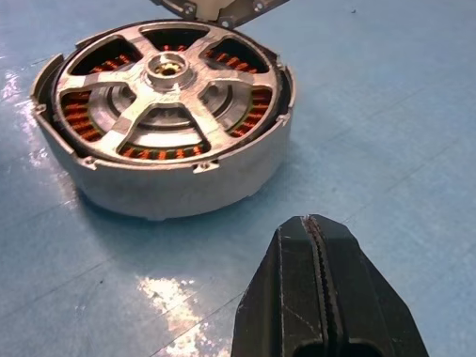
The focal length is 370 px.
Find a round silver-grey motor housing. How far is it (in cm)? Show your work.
Pixel: (165, 116)
Edge pixels: (45, 136), (294, 100)
Size in the image = √((294 − 45)² + (136 − 100)²) = 252 px
Actual size ≈ 8.8 cm
Depth = focal length × actual size / size in the image = 370 × 8.8 / 252 = 12.9 cm
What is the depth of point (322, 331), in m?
0.061
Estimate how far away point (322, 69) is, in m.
0.217
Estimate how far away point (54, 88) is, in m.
0.137
